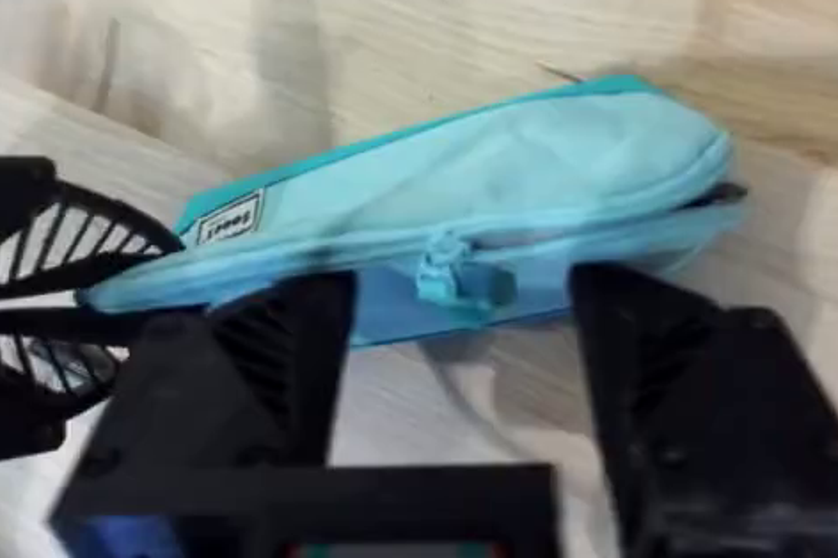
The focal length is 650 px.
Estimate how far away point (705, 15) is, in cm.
24.1
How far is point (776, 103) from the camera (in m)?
0.238
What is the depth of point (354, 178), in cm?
23.4
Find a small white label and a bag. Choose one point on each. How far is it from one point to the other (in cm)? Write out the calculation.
Small white label: at (233, 219), depth ≈ 24.8 cm
Bag: at (558, 178), depth ≈ 20.1 cm
Offset across the image ≈ 11.7 cm
Depth offset = 24.8 − 20.1 = 4.7 cm
Straight-line distance = √(offset across the image² + depth offset²) = √(11.7² + 4.7²) = 12.6 cm
